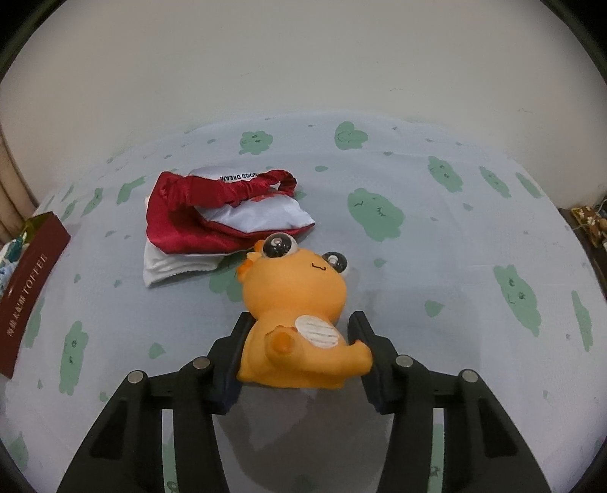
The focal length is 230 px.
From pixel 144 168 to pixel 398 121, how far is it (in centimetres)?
39.4

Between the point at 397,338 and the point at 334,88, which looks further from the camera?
the point at 334,88

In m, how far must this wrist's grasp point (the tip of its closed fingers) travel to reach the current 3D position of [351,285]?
0.04

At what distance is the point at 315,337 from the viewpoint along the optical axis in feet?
0.26

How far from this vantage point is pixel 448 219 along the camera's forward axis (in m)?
0.17

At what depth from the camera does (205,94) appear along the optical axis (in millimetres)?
282

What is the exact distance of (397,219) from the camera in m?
0.17

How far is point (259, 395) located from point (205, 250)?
89 mm

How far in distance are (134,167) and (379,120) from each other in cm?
39.4

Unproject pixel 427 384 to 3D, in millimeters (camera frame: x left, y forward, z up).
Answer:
(-41, 61, -42)

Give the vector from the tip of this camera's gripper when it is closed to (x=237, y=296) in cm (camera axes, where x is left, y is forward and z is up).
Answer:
(4.2, 1.1, 1.2)

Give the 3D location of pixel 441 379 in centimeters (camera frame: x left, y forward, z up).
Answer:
(-5.2, 6.7, -4.5)

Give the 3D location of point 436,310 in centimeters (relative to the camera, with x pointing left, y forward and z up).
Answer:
(-8.2, 12.4, -3.2)

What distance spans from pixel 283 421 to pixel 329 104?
376 millimetres

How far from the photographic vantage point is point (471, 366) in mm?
99

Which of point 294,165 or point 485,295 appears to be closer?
point 485,295

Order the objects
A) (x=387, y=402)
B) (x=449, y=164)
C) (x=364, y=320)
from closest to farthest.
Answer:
1. (x=387, y=402)
2. (x=364, y=320)
3. (x=449, y=164)

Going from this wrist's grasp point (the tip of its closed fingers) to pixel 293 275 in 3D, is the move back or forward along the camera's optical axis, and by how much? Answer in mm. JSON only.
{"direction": "back", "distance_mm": 31}

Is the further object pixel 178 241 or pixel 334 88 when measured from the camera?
pixel 334 88

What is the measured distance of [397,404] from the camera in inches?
2.42

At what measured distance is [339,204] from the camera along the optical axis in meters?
0.19

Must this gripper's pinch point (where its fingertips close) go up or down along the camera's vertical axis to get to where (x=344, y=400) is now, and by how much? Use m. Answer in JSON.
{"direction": "down", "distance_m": 0.035}

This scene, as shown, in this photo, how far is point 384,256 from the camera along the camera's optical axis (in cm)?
15.2

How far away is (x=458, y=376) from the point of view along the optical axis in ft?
0.21

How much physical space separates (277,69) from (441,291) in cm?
34.4

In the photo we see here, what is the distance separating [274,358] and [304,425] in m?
0.06

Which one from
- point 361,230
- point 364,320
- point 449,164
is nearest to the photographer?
point 364,320
